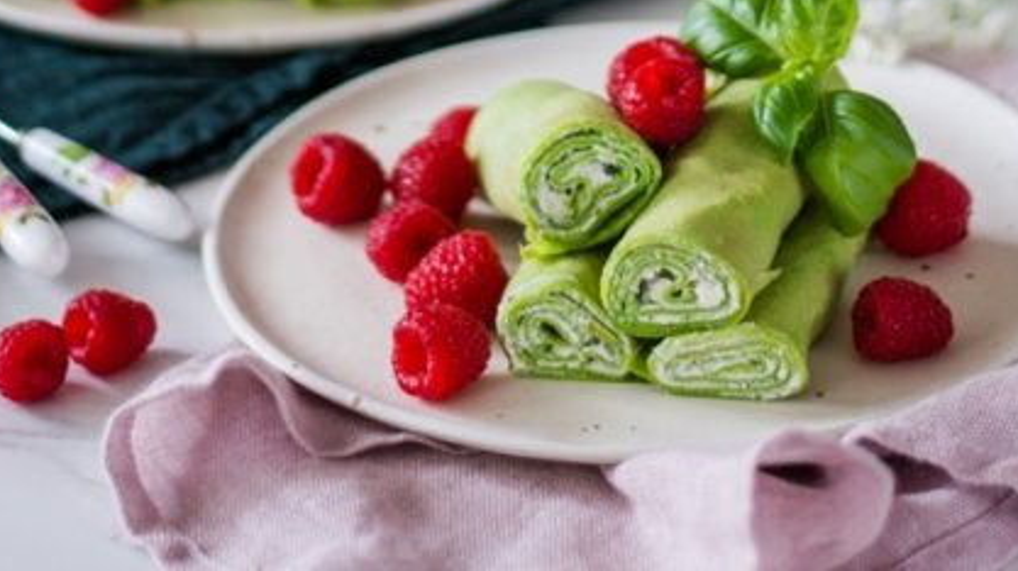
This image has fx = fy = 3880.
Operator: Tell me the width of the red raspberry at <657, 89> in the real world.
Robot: 0.9 inches
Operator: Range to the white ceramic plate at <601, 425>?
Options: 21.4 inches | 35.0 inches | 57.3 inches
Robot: 35.0 inches
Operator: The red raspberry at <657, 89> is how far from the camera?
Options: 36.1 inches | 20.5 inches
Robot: 36.1 inches
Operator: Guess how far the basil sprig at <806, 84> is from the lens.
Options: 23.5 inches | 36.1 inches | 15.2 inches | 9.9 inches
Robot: 36.1 inches
